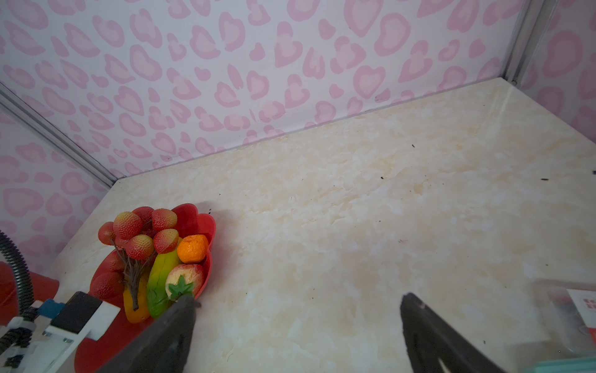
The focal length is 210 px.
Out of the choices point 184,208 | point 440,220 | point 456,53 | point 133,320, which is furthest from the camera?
point 456,53

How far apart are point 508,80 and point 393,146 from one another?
0.316 metres

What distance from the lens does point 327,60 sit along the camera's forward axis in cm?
47.1

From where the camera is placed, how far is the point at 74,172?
67.2 cm

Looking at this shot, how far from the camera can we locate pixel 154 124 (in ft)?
1.978

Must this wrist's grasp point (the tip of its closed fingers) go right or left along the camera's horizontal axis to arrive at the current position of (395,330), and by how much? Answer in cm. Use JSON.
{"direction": "right", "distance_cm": 11.5}

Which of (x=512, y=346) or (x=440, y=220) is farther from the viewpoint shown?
(x=440, y=220)

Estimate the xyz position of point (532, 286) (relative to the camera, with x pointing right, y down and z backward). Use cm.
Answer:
(25.7, 10.1, -22.6)

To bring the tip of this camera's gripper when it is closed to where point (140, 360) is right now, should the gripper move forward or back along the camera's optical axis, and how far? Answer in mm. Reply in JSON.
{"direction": "back", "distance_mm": 31}

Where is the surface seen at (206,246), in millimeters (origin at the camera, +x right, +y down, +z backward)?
(-156, 98, -363)

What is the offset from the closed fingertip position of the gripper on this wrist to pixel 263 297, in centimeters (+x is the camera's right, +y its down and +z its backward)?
(-4.8, 10.3, -21.5)

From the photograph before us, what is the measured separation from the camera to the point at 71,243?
56.0cm

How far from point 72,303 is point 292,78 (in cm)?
50.8

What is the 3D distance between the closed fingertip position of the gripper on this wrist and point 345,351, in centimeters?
20.2

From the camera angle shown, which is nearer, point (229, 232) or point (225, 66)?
point (229, 232)

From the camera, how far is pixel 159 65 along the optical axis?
0.494m

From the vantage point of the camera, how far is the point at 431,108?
1.476 ft

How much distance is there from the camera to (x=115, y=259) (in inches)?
13.55

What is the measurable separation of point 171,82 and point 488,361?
2.144 ft

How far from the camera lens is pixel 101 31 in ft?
1.484

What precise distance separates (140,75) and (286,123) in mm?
373

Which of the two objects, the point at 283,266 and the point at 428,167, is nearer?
the point at 283,266

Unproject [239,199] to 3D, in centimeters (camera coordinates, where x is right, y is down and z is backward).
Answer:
(-12.4, 2.5, -46.1)

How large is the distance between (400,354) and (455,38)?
548 mm

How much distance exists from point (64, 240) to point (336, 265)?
822 mm

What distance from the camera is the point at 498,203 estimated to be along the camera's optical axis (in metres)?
0.290

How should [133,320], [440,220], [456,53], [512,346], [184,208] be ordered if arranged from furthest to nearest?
[456,53] → [184,208] → [133,320] → [440,220] → [512,346]
